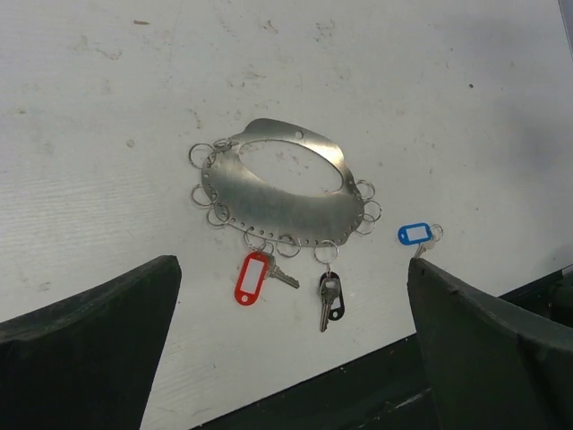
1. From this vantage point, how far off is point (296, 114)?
39.8 cm.
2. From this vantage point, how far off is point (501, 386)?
7.4 cm.
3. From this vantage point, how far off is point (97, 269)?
30.4 cm.
